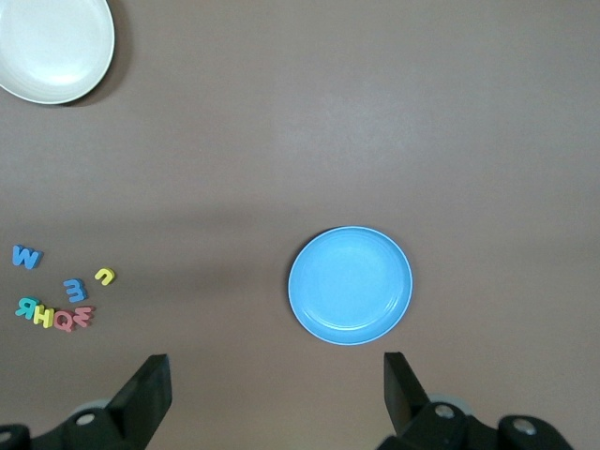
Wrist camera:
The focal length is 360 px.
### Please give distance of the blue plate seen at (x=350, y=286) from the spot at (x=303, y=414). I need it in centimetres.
~25 cm.

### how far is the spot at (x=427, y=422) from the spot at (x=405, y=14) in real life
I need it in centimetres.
~58 cm.

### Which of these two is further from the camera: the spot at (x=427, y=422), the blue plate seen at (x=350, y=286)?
The blue plate seen at (x=350, y=286).

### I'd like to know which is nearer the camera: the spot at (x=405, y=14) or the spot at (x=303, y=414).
The spot at (x=405, y=14).

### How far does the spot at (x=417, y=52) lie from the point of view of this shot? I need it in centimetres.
~54 cm.

